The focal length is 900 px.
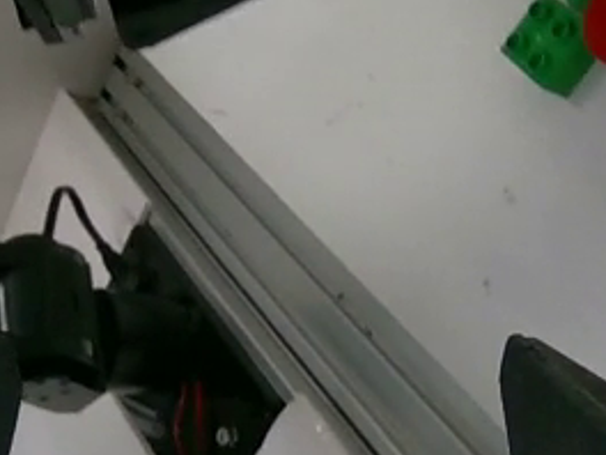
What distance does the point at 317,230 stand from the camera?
0.50m

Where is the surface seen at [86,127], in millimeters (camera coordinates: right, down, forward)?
(-175, -80, 725)

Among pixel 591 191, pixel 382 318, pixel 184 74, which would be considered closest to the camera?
pixel 591 191

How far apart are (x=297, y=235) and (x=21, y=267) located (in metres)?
0.15

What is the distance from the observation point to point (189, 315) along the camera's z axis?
0.55 metres

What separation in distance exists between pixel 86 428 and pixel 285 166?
27.6cm

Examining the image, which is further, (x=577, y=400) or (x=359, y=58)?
(x=359, y=58)

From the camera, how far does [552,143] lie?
15.46 inches

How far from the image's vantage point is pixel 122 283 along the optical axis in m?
0.62

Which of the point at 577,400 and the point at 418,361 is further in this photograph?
the point at 418,361

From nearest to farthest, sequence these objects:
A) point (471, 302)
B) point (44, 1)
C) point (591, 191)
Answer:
point (44, 1)
point (591, 191)
point (471, 302)

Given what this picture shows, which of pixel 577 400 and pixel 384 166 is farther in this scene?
pixel 384 166

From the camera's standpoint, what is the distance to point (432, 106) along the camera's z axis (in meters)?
0.45

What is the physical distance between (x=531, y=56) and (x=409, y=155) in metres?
0.09

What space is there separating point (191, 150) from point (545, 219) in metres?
0.30

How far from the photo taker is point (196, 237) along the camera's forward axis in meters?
0.60

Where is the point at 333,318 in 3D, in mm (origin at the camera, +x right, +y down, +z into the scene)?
(17, 49, 487)

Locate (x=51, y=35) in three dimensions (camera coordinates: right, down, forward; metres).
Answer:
(-0.066, -0.050, 0.237)

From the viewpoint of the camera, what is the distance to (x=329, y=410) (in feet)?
1.57

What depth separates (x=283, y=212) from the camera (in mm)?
532

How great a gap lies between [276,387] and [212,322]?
72 millimetres

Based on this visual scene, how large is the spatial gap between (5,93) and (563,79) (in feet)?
1.68

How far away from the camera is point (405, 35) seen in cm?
47.1
